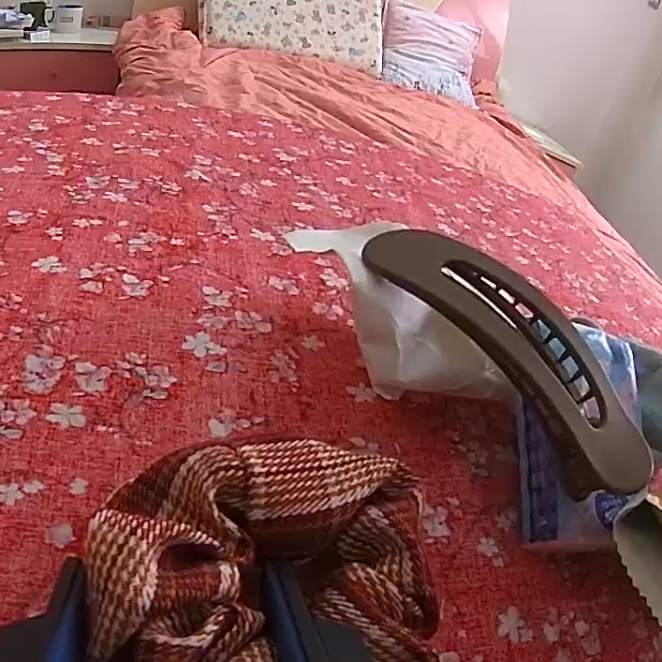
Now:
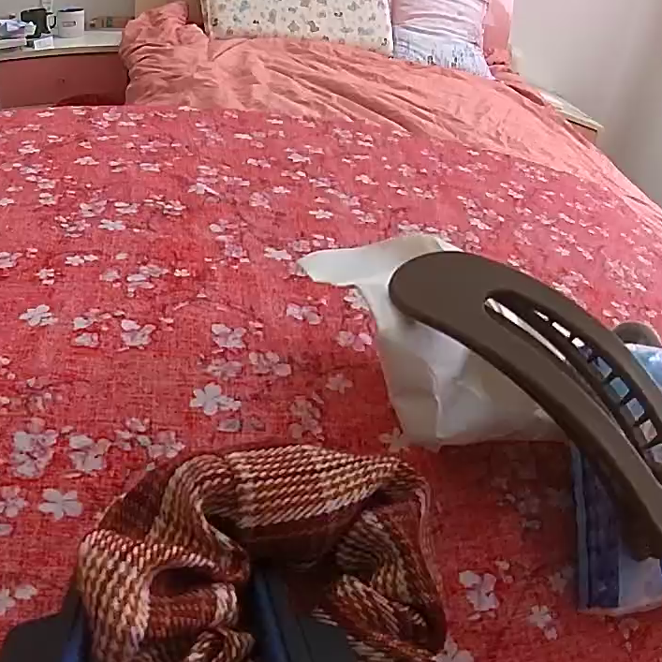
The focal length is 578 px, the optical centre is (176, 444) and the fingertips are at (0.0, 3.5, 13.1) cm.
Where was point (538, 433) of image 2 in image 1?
[488, 391]
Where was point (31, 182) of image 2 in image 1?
[40, 154]
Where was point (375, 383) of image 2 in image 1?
[345, 344]
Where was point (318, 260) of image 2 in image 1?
[299, 236]
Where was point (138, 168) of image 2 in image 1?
[138, 151]
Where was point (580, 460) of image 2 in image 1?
[523, 412]
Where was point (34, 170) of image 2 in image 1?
[43, 145]
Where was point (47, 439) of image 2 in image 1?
[55, 363]
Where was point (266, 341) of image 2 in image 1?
[250, 303]
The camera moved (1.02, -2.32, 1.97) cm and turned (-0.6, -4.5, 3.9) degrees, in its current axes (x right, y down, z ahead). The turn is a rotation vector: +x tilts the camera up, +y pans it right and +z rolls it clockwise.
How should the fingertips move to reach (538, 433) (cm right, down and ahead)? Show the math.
Match in image 1: (488, 391)
Lens distortion: too large to triangulate
Estimated depth ≈ 13.9 cm
Right of the camera ≈ 10.2 cm
Down from the camera ≈ -0.3 cm
Offset = (right, down, depth) - fingertips = (10.2, -0.3, 13.9) - (0.0, 3.5, 13.1) = (10.2, -3.8, 0.8) cm
Would closing now pinch that exact spot? no
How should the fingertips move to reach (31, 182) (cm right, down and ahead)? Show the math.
Match in image 1: (40, 154)
Lens distortion: too large to triangulate
Estimated depth ≈ 25.5 cm
Right of the camera ≈ -7.1 cm
Down from the camera ≈ -12.8 cm
Offset = (right, down, depth) - fingertips = (-7.1, -12.8, 25.5) - (0.0, 3.5, 13.1) = (-7.1, -16.3, 12.4) cm
Would closing now pinch that exact spot? no
